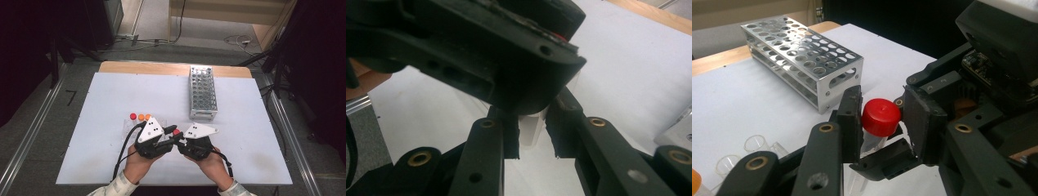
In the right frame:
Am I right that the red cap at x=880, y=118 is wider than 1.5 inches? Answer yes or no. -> no
